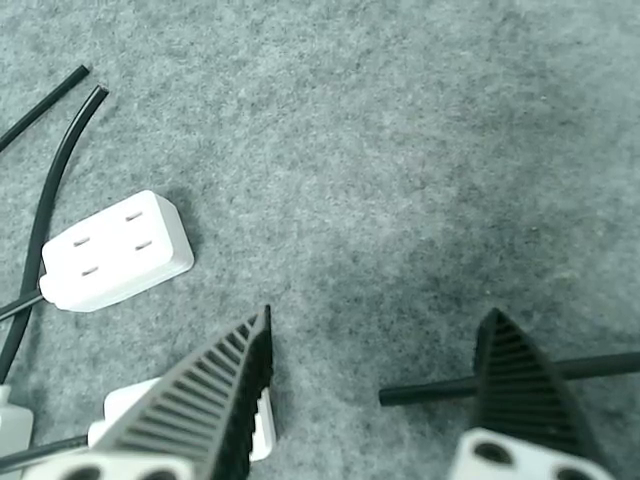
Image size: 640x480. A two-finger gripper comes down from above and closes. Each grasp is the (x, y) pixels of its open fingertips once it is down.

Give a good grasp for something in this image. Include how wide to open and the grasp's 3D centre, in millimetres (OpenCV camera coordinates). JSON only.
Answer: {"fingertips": [[104, 207], [141, 323]], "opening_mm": 52, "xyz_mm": [-76, 8, 176]}

